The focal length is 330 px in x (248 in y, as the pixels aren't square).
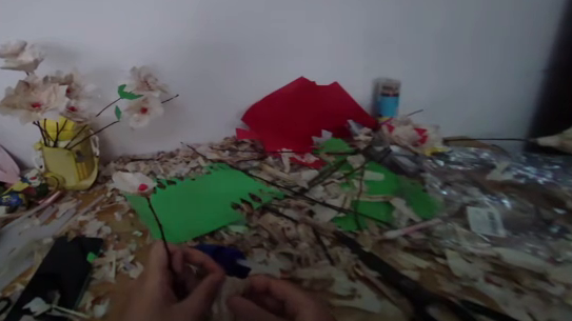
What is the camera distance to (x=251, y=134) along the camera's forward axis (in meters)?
0.646

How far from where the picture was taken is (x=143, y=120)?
0.502m

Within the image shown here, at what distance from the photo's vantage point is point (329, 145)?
71.4 cm

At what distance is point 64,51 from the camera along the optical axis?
0.491 m

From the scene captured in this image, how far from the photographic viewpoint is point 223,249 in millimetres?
409

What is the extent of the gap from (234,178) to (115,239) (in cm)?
23.1

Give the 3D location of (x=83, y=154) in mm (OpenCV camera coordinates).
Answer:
(-345, 6, 539)

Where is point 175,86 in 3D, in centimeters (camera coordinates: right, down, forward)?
(-19.7, -17.7, 60.8)

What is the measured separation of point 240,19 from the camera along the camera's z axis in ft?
1.844

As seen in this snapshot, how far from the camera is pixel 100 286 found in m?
0.419

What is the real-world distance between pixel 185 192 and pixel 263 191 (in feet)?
0.412

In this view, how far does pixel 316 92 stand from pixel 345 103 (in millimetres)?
65

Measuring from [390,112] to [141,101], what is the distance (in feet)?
1.627

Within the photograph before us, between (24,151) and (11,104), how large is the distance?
1.291 feet

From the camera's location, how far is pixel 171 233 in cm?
50.1

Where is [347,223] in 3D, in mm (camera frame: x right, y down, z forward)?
(73, 107, 579)

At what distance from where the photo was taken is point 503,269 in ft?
1.801
